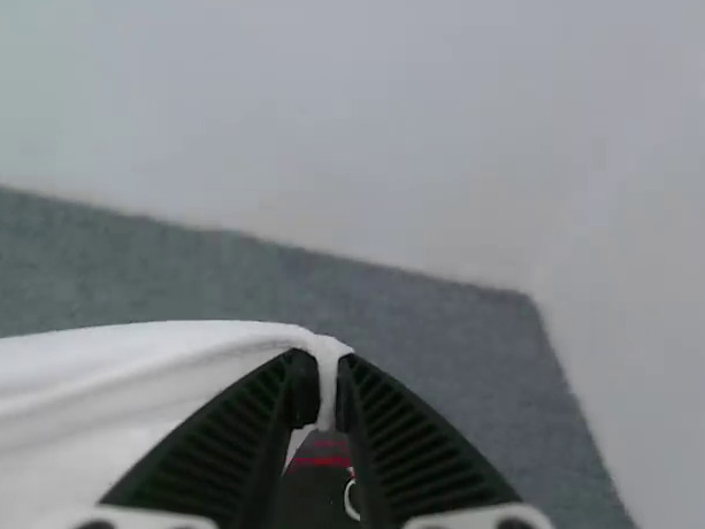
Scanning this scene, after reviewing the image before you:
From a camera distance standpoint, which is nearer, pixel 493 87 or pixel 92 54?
pixel 92 54

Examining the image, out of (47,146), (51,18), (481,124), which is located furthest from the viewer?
(481,124)

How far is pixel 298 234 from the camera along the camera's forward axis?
60.2 cm

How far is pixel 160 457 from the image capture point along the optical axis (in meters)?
0.087

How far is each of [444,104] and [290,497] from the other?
38.1 centimetres

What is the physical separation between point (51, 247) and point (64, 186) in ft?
0.230

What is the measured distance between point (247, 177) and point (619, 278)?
42.5 centimetres

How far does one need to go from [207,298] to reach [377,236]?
0.220 metres

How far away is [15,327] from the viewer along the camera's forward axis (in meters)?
0.413

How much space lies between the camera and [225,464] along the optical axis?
0.088 m

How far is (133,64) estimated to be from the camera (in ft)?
1.449

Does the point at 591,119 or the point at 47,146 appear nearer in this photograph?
the point at 47,146

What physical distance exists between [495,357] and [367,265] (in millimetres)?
183

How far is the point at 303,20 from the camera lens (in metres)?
0.440

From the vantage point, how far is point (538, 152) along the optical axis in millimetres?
574

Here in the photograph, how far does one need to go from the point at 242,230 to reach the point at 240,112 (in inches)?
5.65

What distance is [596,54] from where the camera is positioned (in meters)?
0.500

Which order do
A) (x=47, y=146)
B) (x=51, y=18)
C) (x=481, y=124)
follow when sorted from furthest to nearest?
1. (x=481, y=124)
2. (x=47, y=146)
3. (x=51, y=18)

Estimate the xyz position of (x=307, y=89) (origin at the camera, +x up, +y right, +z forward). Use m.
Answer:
(0.162, -0.041, 0.480)

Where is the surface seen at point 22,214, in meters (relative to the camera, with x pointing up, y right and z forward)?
(0.047, -0.307, 0.489)

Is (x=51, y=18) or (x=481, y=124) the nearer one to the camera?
(x=51, y=18)

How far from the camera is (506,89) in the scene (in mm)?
512

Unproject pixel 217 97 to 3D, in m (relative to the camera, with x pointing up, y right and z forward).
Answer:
(0.151, -0.121, 0.472)
